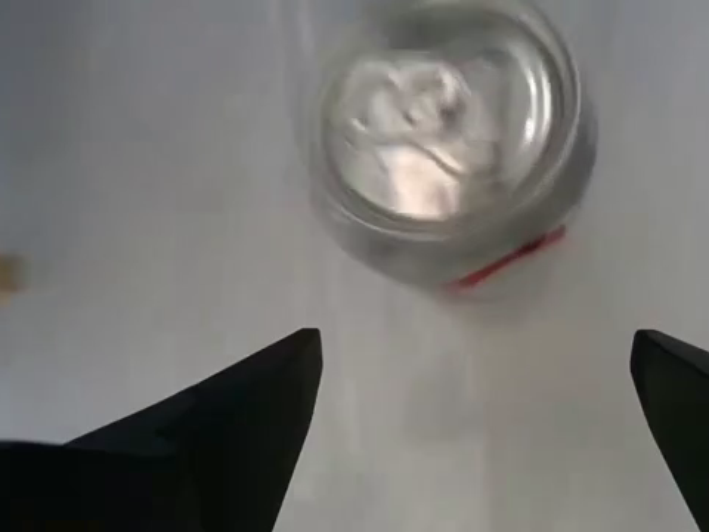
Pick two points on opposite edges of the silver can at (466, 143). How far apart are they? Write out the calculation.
True size ≈ 13.8 cm
Edge pixels: (309, 143), (594, 143)
Apparent size = 594 - 309 = 285 px
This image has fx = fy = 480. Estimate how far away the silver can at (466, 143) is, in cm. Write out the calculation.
Distance = focal length · true size / apparent size = 480 · 13.8 / 285 = 23.2 cm
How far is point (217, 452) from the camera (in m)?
0.067
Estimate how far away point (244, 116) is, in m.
0.253
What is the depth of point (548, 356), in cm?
20.4
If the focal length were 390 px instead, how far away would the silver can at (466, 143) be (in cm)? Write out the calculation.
Distance = focal length · true size / apparent size = 390 · 13.8 / 285 = 18.9 cm
